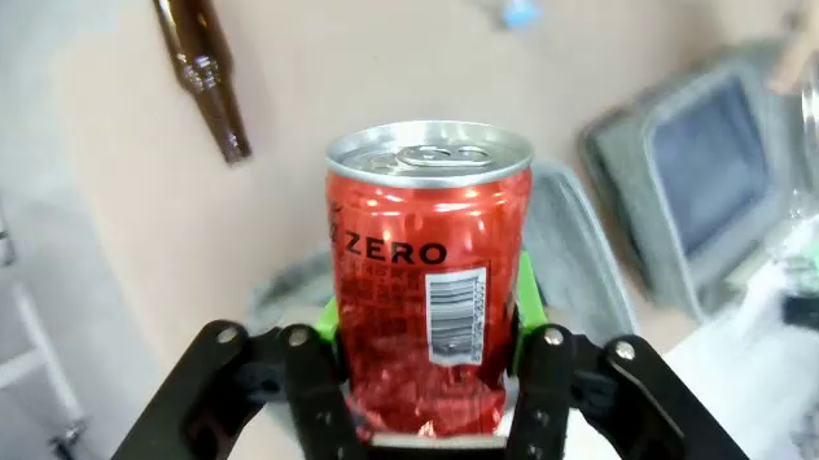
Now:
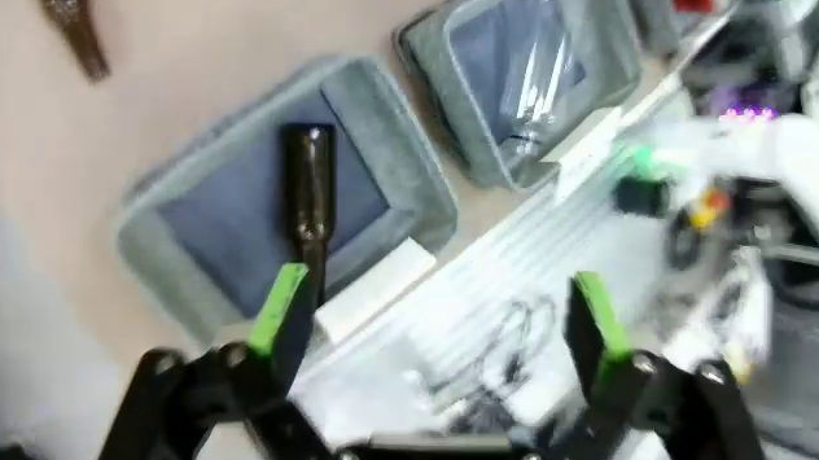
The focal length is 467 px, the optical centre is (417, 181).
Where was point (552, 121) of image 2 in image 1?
[740, 240]
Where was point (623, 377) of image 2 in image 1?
on the gripper
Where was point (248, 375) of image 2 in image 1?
on the gripper
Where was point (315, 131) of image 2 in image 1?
hidden
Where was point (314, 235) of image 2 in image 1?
hidden
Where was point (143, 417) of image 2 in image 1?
on the gripper
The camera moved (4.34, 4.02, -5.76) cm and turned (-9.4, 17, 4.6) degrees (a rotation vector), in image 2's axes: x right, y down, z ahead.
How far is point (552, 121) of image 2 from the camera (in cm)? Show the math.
In image 1: (740, 240)
Lens distortion: too large to triangulate
Depth by eye ≈ 56.8 cm
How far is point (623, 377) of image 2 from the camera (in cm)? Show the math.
In image 1: it moves with the camera, so can't triangulate
Depth by eye ≈ 8.8 cm
